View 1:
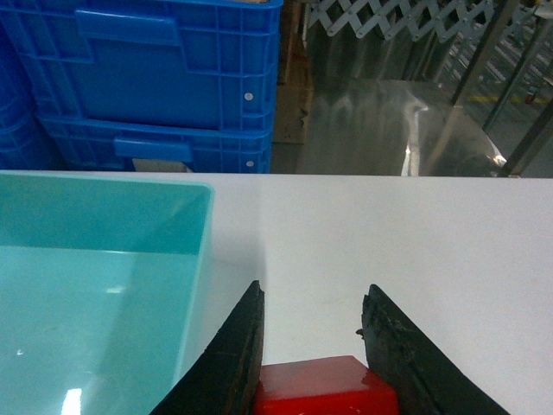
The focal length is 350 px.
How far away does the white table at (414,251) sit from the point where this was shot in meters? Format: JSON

{"value_m": 0.423}

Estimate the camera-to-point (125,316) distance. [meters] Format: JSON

{"value_m": 0.324}

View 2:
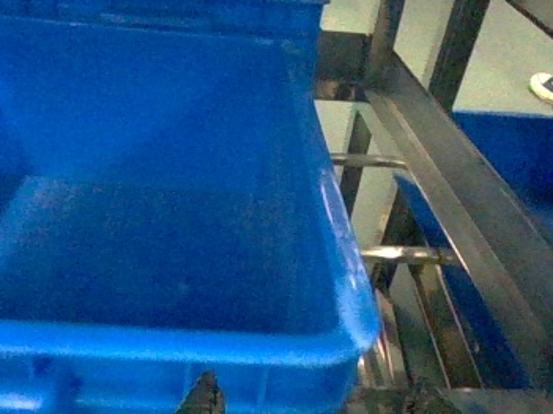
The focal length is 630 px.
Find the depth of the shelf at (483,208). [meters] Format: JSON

{"value_m": 0.652}

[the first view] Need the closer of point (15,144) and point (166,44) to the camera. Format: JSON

{"value": "point (166,44)"}

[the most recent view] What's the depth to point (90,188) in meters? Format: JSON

{"value_m": 0.635}

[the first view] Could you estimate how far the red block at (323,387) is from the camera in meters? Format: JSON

{"value_m": 0.078}

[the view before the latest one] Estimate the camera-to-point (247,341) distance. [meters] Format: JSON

{"value_m": 0.074}

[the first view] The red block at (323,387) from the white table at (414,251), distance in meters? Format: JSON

{"value_m": 0.377}

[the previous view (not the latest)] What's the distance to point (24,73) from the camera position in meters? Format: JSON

{"value_m": 0.443}

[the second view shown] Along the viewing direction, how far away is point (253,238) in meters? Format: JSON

{"value_m": 0.590}

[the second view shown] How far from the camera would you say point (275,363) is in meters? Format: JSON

{"value_m": 0.202}

